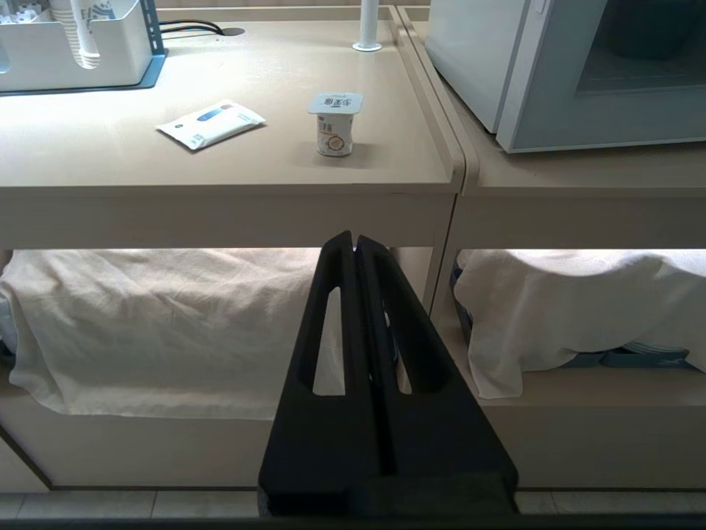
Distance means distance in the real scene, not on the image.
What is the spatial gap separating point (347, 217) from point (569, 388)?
63.2 centimetres

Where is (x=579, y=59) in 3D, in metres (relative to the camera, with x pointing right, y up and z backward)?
(0.241, 0.220, -0.534)

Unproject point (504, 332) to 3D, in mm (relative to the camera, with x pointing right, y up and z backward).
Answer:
(279, -125, -908)

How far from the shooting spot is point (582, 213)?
60.1 centimetres

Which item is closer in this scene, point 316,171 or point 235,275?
point 316,171

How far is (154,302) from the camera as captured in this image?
842 millimetres

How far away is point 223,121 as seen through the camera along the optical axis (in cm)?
65.0

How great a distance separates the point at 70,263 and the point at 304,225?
54.4cm

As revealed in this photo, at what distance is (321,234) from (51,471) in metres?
0.93

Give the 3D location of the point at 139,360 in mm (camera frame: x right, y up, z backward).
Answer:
(-409, -182, -875)

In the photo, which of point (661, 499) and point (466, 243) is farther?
point (661, 499)

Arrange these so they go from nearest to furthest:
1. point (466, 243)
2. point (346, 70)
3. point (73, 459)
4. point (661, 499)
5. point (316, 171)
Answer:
point (316, 171), point (466, 243), point (346, 70), point (73, 459), point (661, 499)

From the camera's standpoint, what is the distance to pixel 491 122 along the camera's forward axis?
0.62 metres

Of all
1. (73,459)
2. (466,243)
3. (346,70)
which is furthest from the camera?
(73,459)

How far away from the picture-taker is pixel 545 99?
0.56 m

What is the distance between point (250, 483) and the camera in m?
1.09

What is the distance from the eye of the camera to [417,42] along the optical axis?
0.87 m

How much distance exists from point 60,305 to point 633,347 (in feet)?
3.63

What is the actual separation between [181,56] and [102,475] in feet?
3.06

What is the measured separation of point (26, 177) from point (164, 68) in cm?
37.5

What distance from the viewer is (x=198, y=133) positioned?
0.62m

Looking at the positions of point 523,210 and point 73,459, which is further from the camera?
point 73,459

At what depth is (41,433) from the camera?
35.79 inches
